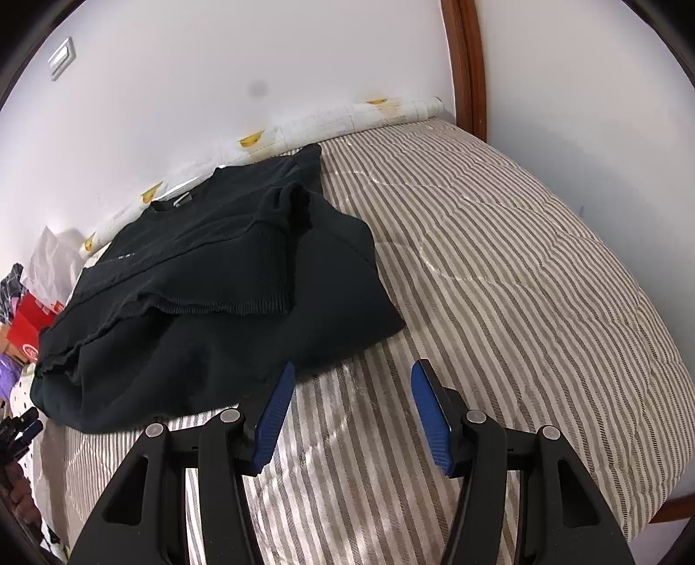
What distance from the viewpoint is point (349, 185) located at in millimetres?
303

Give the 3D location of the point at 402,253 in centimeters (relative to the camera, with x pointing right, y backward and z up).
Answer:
(3.9, -21.6, 3.5)

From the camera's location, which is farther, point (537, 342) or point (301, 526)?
point (537, 342)

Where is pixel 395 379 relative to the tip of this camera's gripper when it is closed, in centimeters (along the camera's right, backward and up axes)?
(2.4, -2.6, -1.3)

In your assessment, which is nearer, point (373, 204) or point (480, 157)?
point (373, 204)

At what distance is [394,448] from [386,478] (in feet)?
0.059

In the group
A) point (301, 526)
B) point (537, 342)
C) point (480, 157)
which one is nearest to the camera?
point (301, 526)

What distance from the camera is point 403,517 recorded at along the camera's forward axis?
0.105 metres

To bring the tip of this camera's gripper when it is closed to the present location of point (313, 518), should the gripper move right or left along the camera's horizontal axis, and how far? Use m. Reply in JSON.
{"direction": "left", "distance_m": 0.023}

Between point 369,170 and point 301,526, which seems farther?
point 369,170

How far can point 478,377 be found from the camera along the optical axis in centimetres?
14.4

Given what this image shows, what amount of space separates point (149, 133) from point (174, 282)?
467mm

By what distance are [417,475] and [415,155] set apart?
0.356 metres

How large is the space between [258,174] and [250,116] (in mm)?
174

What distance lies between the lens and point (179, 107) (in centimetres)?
33.6

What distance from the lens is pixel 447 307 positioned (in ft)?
0.585

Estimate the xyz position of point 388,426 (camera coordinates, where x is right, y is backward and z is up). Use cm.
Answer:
(1.9, -13.9, -7.3)

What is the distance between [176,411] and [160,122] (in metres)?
0.524

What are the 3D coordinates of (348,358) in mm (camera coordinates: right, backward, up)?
(-4, -164, -38)

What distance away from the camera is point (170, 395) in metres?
0.148

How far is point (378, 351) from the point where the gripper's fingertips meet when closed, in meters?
0.042

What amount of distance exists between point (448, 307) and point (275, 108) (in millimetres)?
477

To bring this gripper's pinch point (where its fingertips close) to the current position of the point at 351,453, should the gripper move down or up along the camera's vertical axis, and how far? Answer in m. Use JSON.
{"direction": "down", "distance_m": 0.050}

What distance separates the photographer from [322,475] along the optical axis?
0.414 feet

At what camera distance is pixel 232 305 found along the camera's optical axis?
14.7 centimetres

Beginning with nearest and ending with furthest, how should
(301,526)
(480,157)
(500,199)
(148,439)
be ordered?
(148,439) → (301,526) → (500,199) → (480,157)

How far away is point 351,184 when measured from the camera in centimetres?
30.5
